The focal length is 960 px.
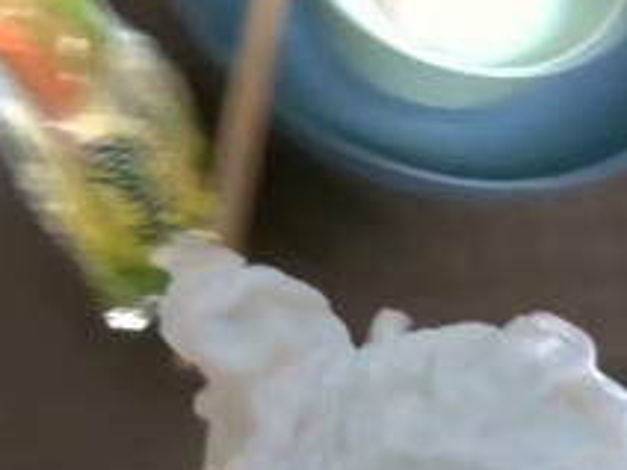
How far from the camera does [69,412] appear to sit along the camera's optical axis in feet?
0.921

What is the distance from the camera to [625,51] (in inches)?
13.17

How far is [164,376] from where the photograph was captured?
0.288 meters

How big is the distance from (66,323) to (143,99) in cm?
7.5

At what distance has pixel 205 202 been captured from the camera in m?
0.301

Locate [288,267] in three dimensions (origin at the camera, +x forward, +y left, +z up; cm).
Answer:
(30.9, 0.7, -1.1)

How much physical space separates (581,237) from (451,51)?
83mm

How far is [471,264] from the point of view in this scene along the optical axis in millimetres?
321

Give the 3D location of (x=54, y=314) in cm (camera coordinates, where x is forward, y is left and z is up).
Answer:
(29.0, 7.6, -2.4)

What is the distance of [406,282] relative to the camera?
12.37 inches

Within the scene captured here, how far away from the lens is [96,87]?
0.309m

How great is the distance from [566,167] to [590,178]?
0.011 meters

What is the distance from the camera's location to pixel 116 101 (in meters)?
0.309

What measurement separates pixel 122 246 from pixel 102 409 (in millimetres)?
48

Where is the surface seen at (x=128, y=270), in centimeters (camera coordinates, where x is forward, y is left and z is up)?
(28.9, 5.4, -1.1)

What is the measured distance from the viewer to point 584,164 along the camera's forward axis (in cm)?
29.0
